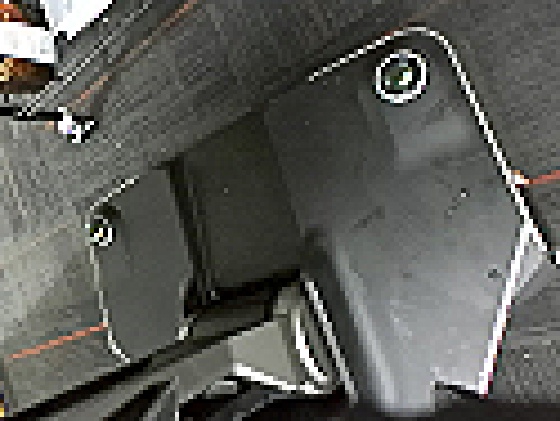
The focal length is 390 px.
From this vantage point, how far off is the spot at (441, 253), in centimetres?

about 42.4 centimetres

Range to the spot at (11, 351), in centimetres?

about 125.4 centimetres

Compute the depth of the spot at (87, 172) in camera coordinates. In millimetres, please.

about 1013 millimetres

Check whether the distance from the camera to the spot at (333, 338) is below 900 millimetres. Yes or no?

yes

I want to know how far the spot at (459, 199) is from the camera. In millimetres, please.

about 415 millimetres

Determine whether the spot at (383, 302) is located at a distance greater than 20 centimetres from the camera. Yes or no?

yes

